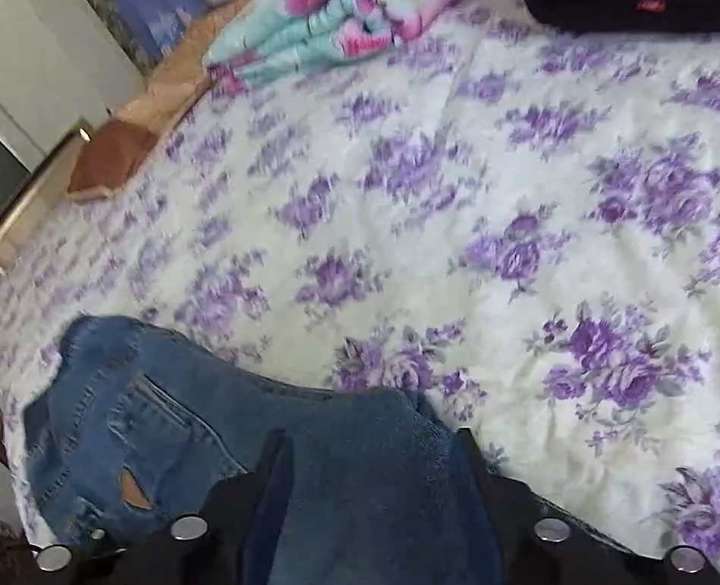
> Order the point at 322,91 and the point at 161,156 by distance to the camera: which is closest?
point at 322,91
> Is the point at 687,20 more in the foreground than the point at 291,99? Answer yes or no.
Yes
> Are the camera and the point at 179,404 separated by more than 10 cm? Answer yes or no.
Yes
